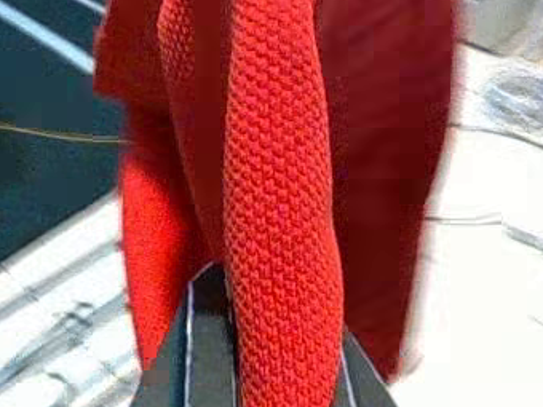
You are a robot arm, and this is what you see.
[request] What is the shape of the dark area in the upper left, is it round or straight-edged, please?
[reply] It is straight-edged, with a slanting lower border.
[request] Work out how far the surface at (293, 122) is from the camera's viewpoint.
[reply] About 0.073 meters from the camera.
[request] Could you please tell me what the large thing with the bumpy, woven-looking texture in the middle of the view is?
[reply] It is a piece of textured red fabric, hanging in folds.
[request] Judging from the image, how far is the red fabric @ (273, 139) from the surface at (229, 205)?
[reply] roughly 0.009 meters
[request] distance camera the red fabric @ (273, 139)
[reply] Somewhere near 0.072 meters.
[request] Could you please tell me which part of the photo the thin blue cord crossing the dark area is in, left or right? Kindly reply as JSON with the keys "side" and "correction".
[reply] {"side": "left", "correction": "The thin cord-like line crossing the dark area is yellowish, not blue."}
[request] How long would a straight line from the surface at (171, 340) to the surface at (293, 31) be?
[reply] About 0.039 meters.
